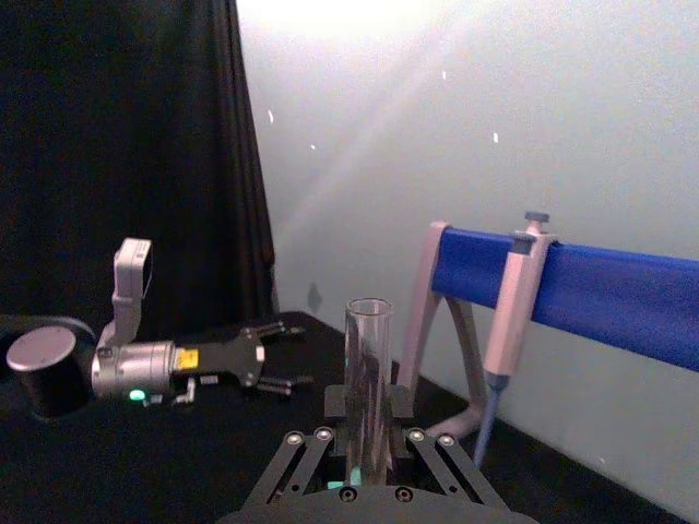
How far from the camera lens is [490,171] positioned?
0.52 meters

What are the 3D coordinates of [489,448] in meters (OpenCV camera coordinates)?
(0.172, 0.224, 0.516)

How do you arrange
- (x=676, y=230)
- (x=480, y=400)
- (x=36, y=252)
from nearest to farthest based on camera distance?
1. (x=676, y=230)
2. (x=480, y=400)
3. (x=36, y=252)

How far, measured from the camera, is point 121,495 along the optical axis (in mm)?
467

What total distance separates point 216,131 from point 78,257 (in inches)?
16.45

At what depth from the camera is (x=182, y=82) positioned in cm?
97.4

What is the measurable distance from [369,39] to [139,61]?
1.847 ft

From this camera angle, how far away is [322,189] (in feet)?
2.78

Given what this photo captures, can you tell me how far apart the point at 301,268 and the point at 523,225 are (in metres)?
0.58

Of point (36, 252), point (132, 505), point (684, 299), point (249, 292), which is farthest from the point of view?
point (249, 292)

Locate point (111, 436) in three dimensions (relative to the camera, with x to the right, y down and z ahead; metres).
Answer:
(-0.316, 0.234, 0.574)

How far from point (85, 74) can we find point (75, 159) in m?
0.17

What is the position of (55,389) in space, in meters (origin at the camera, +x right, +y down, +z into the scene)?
(-0.280, 0.122, 0.408)

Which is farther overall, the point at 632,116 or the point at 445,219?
the point at 445,219

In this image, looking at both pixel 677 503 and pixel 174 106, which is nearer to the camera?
pixel 677 503

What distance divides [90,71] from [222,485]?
851mm

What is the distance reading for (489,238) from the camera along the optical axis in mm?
405

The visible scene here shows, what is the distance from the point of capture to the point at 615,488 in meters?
0.44

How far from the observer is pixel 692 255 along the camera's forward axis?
0.36m

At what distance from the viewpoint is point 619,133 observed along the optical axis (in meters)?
0.39

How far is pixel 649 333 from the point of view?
0.29m

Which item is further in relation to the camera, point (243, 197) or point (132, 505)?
point (243, 197)

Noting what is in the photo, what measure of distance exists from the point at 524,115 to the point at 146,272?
42.0 cm
